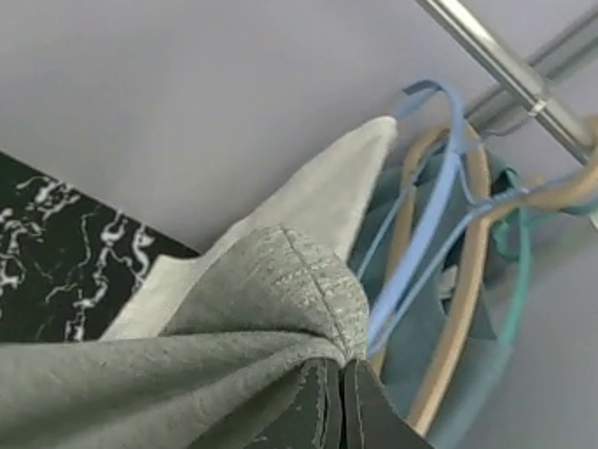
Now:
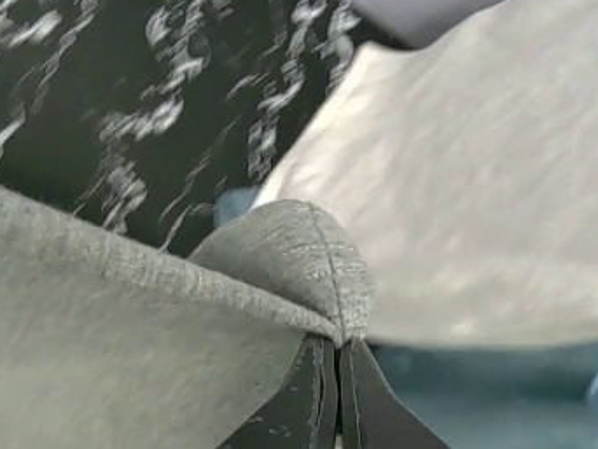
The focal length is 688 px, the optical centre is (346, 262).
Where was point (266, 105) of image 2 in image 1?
[79, 305]
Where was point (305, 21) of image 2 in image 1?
[107, 243]
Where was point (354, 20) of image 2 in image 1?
[148, 239]
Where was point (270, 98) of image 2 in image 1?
[80, 301]
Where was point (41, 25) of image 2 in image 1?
out of view
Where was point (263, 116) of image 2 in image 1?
[76, 313]
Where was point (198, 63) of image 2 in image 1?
[14, 280]
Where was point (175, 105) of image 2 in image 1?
out of view
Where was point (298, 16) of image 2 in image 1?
[103, 239]
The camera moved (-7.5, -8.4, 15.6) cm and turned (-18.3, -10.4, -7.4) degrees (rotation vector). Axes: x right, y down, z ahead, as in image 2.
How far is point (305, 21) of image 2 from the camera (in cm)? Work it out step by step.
Same point in image 1: (107, 243)
Lens distortion: small
With the camera's turn undone = (107, 243) rotated by (18.3, 10.4, 7.4) degrees = (248, -5)
Parallax in x = 248 - 305 = -57 px
Pixels from centre = 248 - 346 = -98 px
Depth = (focal length · move right - pixels from centre · move ahead) / parallax = (688 · (-7.5) - (-98) · 15.6) / (-57) = (-5160 - (-1528.8)) / (-57) = -3631.2 / (-57) = 63.7 cm
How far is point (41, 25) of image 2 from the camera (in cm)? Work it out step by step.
Same point in image 1: out of view, so can't triangulate
Estimated depth ≈ 49.9 cm
